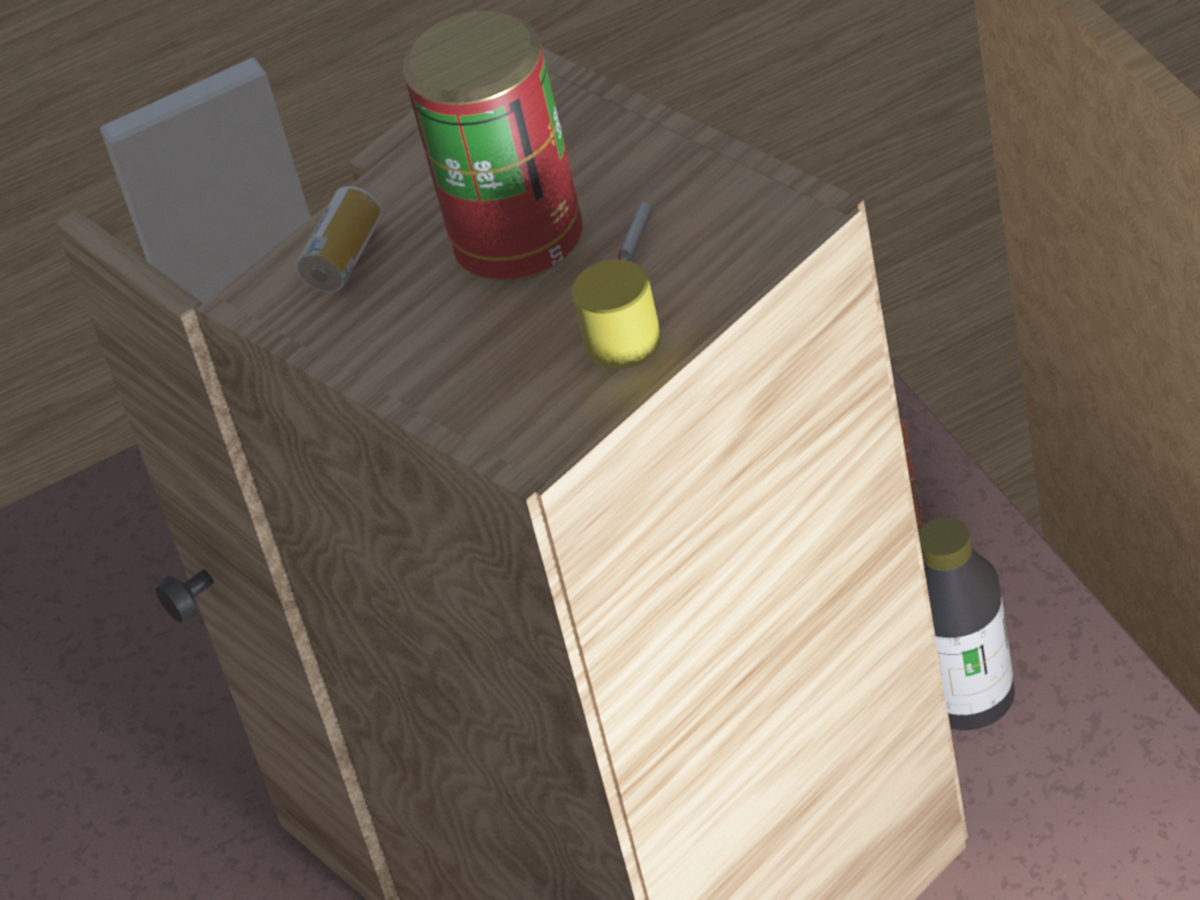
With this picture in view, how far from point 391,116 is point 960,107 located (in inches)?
25.60

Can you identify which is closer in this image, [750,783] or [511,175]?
[511,175]

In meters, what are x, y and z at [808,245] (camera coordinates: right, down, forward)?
(0.101, -0.099, 1.761)

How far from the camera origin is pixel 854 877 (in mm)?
2041

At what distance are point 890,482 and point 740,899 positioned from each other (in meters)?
0.244

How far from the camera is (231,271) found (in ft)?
12.114

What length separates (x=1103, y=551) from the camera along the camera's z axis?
2894 mm

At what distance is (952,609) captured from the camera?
2113 mm

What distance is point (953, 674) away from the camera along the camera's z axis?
7.051ft

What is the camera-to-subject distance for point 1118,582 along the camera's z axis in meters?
2.894

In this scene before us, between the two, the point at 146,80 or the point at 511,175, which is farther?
the point at 146,80

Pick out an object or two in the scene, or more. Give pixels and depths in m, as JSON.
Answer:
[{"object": "cylinder", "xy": [616, 314], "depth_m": 1.697}, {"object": "can", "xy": [494, 144], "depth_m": 1.713}]

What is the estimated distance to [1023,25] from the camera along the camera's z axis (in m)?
2.551

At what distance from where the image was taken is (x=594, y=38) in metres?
4.182

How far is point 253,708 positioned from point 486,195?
490 millimetres

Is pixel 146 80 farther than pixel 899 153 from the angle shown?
Yes

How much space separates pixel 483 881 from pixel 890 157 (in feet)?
6.689

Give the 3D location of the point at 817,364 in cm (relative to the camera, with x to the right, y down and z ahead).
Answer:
(10.7, -4.2, 179.9)
